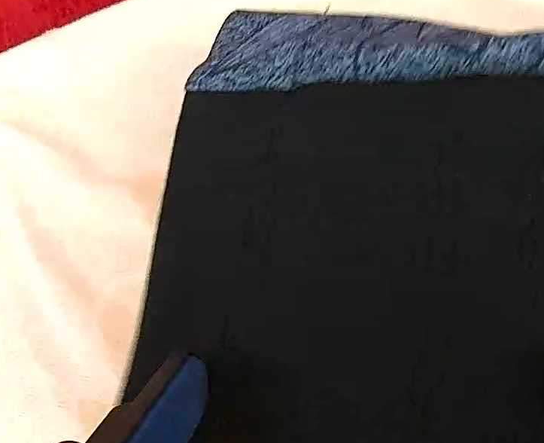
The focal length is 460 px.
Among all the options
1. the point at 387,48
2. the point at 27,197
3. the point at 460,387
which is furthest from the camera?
the point at 27,197

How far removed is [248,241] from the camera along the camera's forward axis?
0.127 m

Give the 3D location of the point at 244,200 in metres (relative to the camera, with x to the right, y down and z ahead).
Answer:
(-0.008, -0.006, 0.131)

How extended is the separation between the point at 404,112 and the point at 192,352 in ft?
0.292

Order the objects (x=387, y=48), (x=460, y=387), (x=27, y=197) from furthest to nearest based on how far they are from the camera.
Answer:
(x=27, y=197) > (x=387, y=48) > (x=460, y=387)

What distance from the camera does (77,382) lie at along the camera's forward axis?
140 mm

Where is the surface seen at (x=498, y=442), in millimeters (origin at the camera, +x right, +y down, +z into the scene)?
(51, 53, 92)

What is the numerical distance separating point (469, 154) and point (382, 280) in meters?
0.041

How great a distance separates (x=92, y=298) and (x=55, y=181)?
0.050m

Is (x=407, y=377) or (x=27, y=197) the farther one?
(x=27, y=197)

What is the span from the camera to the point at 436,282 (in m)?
0.107

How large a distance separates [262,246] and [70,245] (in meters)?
0.075

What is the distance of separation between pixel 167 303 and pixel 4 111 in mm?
137

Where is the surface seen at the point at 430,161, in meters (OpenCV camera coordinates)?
(0.042, -0.016, 0.118)

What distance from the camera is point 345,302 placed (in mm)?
114

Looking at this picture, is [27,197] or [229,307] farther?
[27,197]

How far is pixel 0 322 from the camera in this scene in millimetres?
161

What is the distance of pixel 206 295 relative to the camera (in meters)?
0.127

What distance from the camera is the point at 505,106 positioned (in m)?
0.115

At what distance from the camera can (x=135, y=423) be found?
85 mm

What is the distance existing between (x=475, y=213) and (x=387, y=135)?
33 mm

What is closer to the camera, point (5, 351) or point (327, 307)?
point (327, 307)

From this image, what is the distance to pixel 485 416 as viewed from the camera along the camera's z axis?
0.311ft
